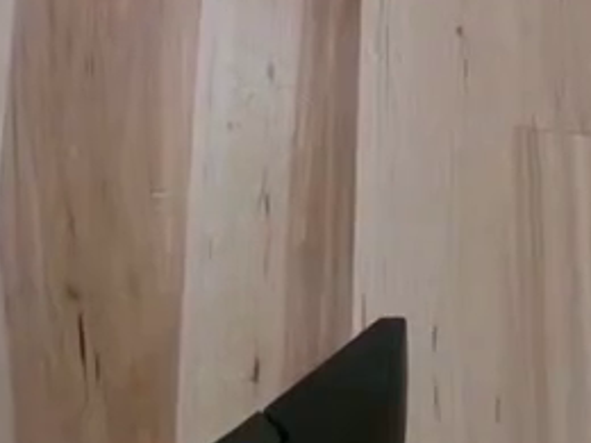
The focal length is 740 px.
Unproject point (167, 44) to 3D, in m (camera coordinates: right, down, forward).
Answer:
(-0.033, -0.048, 0.210)

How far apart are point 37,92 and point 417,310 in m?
0.114

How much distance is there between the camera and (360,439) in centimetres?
7.0

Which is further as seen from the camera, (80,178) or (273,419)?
(80,178)

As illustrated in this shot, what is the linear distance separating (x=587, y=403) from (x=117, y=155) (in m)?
0.151

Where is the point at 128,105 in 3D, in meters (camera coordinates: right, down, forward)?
(-0.042, -0.030, 0.206)

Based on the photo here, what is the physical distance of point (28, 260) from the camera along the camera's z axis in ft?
0.647

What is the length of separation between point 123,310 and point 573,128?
142 mm

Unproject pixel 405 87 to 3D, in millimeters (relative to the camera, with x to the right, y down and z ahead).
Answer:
(33, -40, 218)

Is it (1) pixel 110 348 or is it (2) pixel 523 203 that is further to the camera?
(2) pixel 523 203

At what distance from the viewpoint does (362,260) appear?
20.8cm

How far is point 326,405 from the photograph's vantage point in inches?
3.05

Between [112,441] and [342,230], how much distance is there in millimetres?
79

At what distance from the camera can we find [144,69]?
20.8cm

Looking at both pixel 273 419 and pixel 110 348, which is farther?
pixel 110 348

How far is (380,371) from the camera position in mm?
86

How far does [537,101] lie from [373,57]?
2.10 inches

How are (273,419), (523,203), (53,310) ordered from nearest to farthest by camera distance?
(273,419), (53,310), (523,203)

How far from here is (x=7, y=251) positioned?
19.7 centimetres

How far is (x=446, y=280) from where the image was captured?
0.688ft

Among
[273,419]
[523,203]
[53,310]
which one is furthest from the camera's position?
[523,203]

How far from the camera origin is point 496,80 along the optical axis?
222 millimetres
